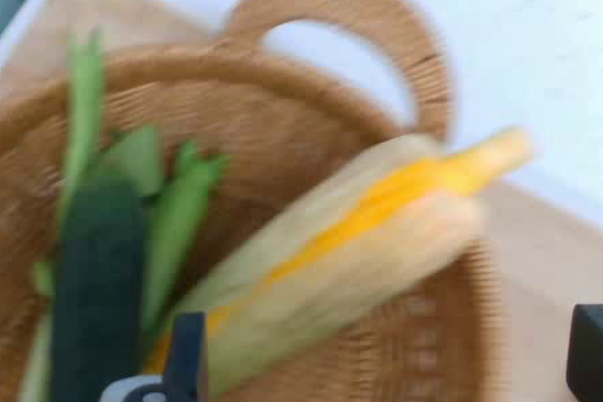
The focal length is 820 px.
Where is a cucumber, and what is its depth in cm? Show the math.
Position in the image: (105, 234)
Edges: (54, 286), (141, 291)
Size in pixels = √((141 − 54)² + (291 − 286)²) = 87 px
Actual size ≈ 3.5 cm
Distance from the camera = focal length × actual size ÷ size in pixels = 820 × 3.5 ÷ 87 = 33.0 cm
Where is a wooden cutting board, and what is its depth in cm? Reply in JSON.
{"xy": [557, 264], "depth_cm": 41.6}
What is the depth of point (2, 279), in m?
0.397
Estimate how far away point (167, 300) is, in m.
0.393
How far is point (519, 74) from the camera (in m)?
0.446
